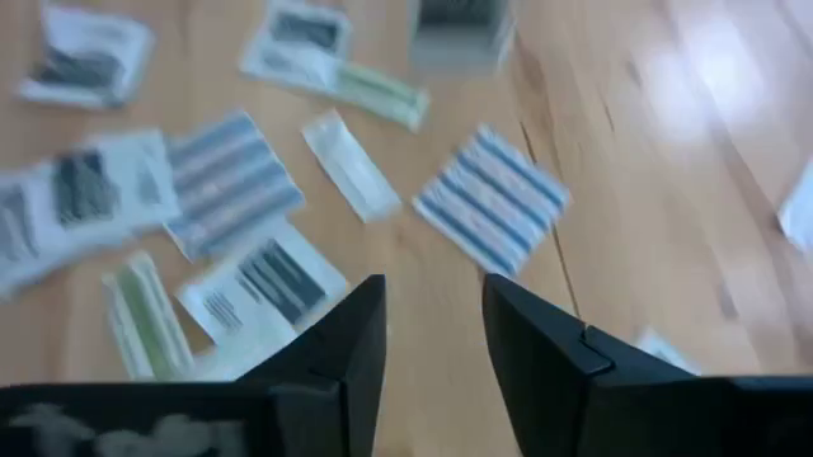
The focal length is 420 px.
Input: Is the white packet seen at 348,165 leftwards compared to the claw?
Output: yes
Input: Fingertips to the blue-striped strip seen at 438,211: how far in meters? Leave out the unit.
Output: 0.100
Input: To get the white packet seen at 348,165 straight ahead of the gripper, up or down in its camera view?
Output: up
